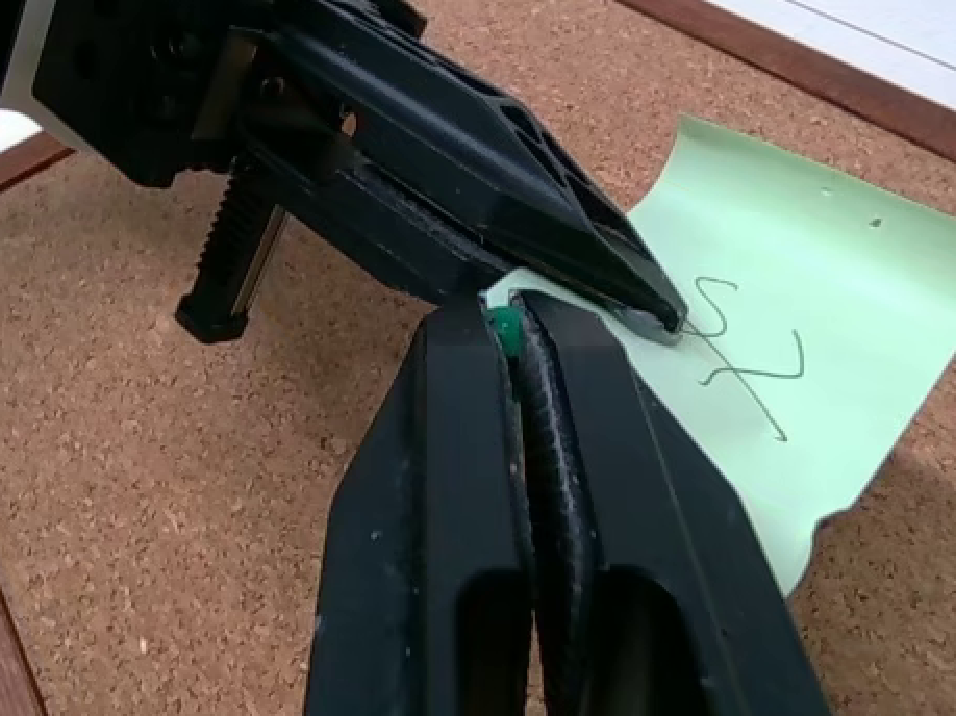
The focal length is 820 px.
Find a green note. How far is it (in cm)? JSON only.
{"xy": [823, 307], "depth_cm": 12.1}
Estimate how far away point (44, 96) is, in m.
0.131
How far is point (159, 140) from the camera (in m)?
0.123
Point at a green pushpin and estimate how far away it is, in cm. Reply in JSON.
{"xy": [496, 319], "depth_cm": 9.4}
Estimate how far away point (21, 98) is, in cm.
13.2
